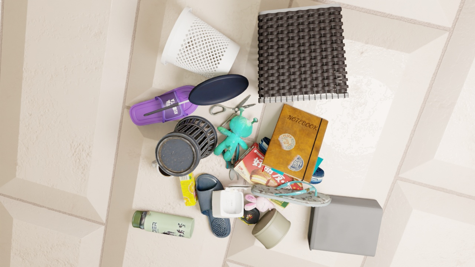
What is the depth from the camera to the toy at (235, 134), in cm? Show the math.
Edges: (214, 154), (255, 118)
Physical size parallel to the image plane ≈ 19.0 cm
Size in pixels = √((255 - 214)² + (154 - 118)²) = 55 px
Focal length ≈ 340 px
Depth = focal length × physical size / size in pixels = 340 × 19.0 / 55 = 117.5 cm
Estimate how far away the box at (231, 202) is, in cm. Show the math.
Edges: (212, 191), (249, 191)
Physical size parallel to the image plane ≈ 12.8 cm
Size in pixels = 249 - 212 = 37 px
Depth = focal length × physical size / size in pixels = 340 × 12.8 / 37 = 117.6 cm
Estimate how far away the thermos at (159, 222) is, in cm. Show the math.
Edges: (132, 218), (193, 228)
Physical size parallel to the image plane ≈ 23.8 cm
Size in pixels = √((193 - 132)² + (228 - 218)²) = 62 px
Depth = focal length × physical size / size in pixels = 340 × 23.8 / 62 = 130.5 cm
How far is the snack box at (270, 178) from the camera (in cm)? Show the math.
Edges: (239, 158), (288, 204)
Physical size parallel to the image plane ≈ 23.6 cm
Size in pixels = √((288 - 239)² + (204 - 158)²) = 67 px
Depth = focal length × physical size / size in pixels = 340 × 23.6 / 67 = 119.8 cm
